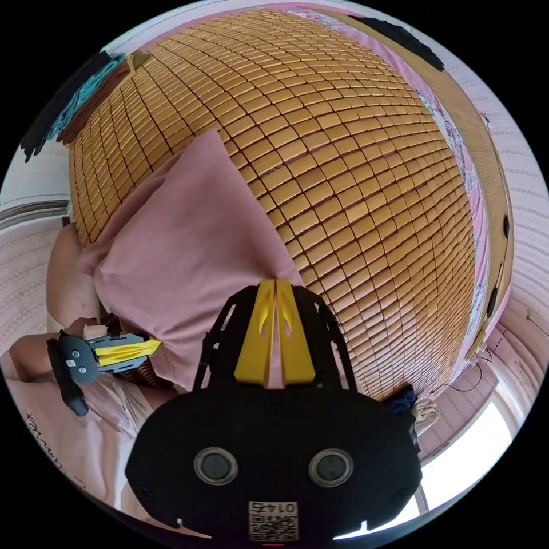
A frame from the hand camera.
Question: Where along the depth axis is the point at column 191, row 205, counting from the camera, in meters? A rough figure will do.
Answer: 0.18 m, roughly.

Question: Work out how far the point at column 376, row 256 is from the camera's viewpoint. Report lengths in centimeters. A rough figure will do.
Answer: About 24 cm from the camera.

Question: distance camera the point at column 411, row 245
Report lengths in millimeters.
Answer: Roughly 233 mm.

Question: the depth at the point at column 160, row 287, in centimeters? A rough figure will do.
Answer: I'd say 21 cm.

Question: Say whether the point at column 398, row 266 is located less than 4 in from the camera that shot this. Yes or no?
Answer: No.

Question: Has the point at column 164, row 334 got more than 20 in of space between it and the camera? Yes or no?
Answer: No.

